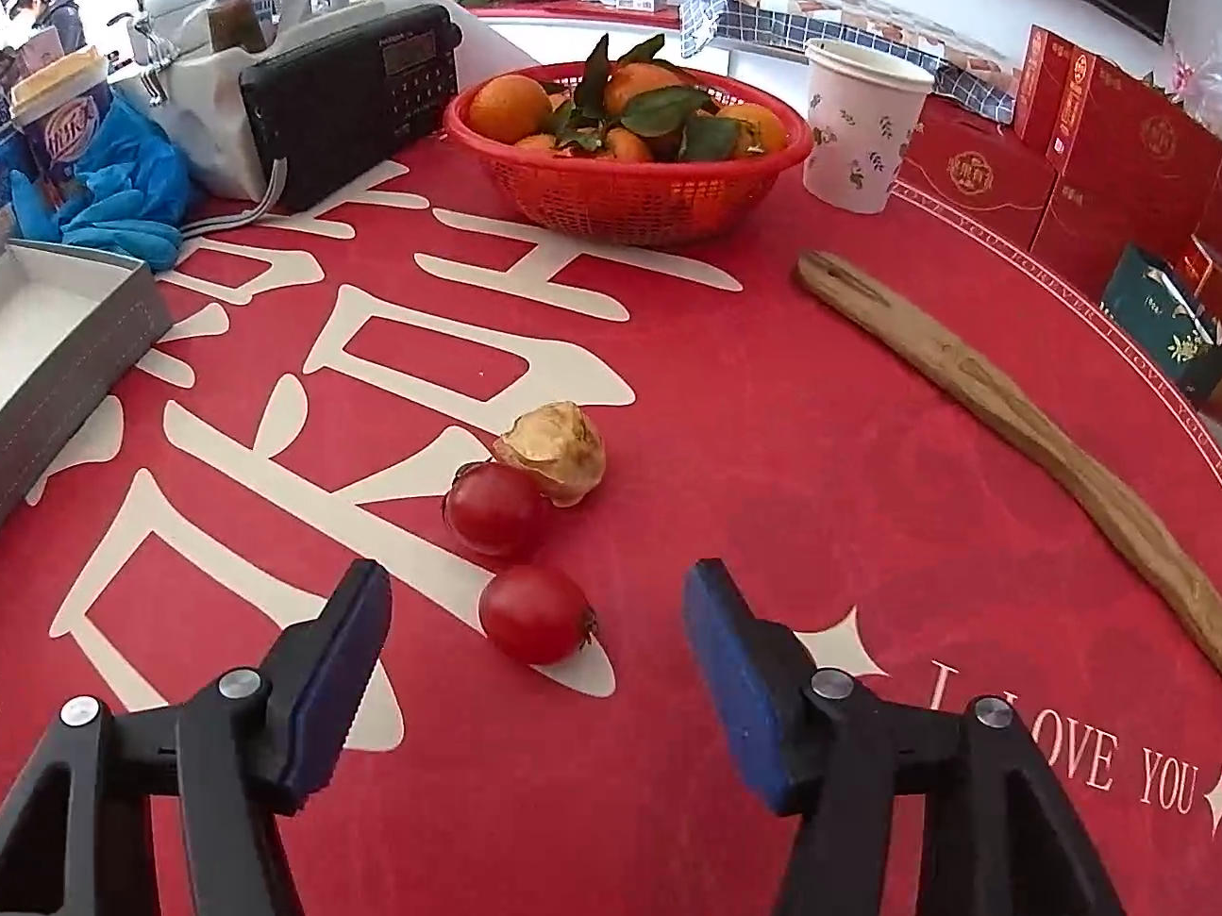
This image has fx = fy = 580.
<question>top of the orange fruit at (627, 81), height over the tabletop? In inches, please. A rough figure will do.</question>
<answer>3 in</answer>
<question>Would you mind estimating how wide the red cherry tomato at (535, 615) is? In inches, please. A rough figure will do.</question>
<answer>1 in</answer>
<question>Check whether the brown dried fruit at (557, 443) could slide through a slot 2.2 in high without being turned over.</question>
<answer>Yes</answer>
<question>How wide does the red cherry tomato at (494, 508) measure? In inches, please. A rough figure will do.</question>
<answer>1 in</answer>
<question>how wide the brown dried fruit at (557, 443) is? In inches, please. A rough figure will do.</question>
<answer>1 in</answer>
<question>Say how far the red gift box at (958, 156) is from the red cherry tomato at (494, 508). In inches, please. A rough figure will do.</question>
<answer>50 in</answer>
